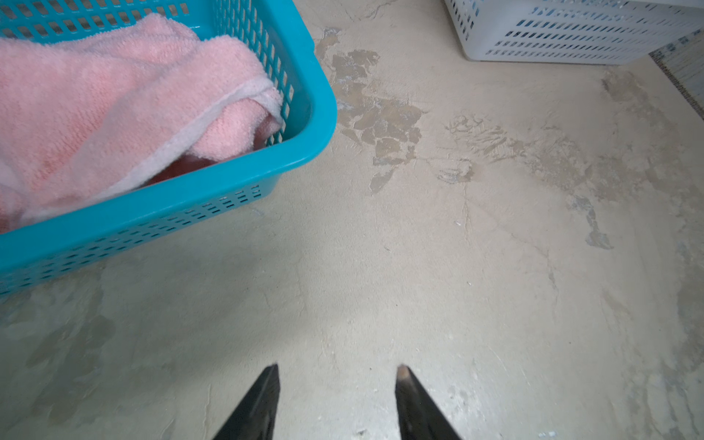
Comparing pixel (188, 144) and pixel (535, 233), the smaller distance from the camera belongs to pixel (188, 144).
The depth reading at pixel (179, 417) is 0.162 m.
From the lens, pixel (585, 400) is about 0.207 m away.
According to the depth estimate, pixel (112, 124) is 0.110 m from the camera.
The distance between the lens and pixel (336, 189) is 0.232 m.
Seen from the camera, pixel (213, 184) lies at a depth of 0.106 m.
